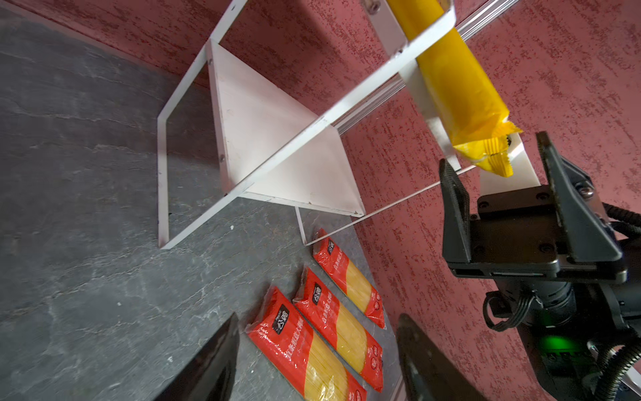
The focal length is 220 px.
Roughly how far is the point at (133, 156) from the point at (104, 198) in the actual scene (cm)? around 7.0 cm
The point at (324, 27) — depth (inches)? around 18.4 in
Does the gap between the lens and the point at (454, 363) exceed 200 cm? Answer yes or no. no
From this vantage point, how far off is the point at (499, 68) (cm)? around 58.9 cm
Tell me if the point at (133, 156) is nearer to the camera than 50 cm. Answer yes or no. yes
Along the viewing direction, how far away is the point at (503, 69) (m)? around 0.585 m
